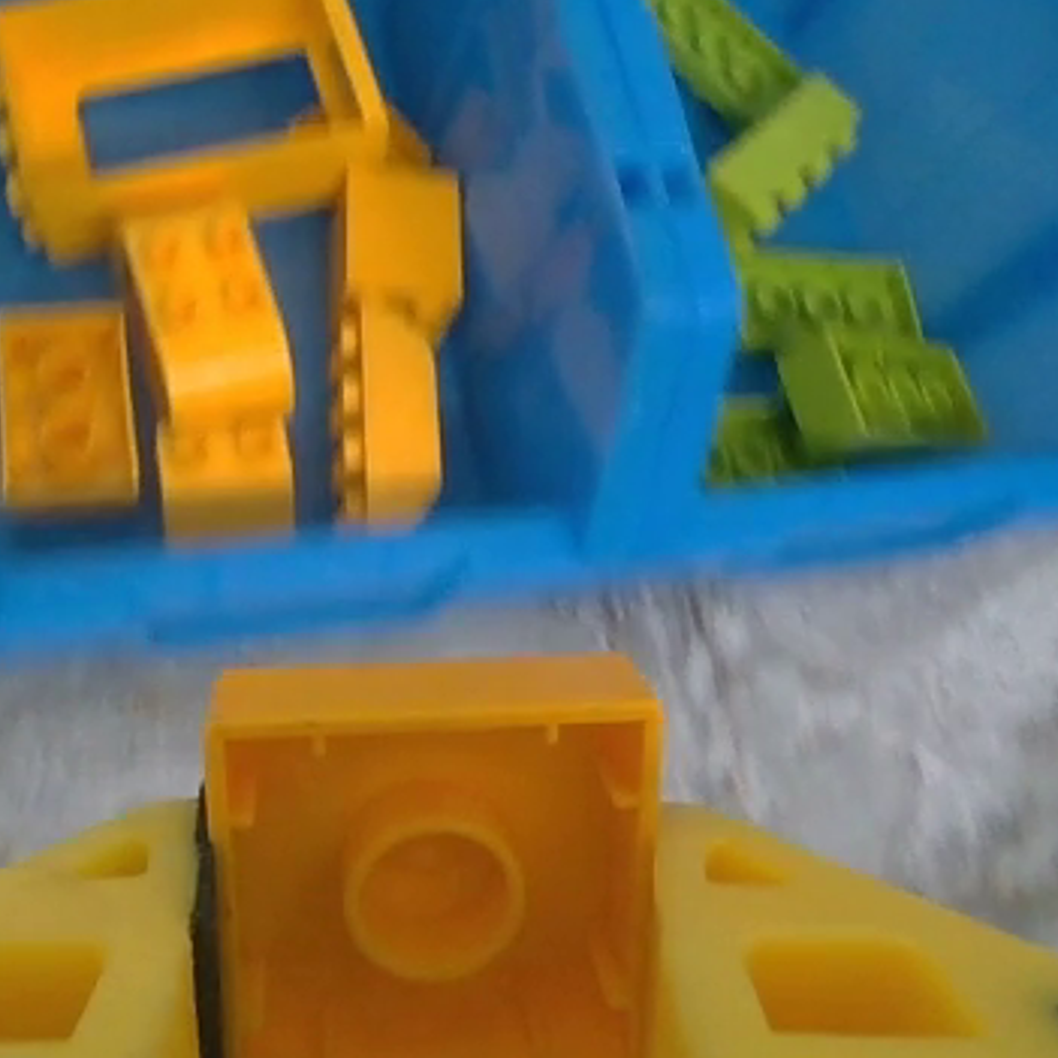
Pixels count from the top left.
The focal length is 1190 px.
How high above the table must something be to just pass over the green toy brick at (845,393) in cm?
Measured up from the table, the highest point of the green toy brick at (845,393) is at 4.7 centimetres.
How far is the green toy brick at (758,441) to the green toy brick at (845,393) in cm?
The 3D distance between the green toy brick at (758,441) and the green toy brick at (845,393) comes to 2.8 centimetres.
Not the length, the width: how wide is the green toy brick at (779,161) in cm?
The estimated width of the green toy brick at (779,161) is 2.6 centimetres.
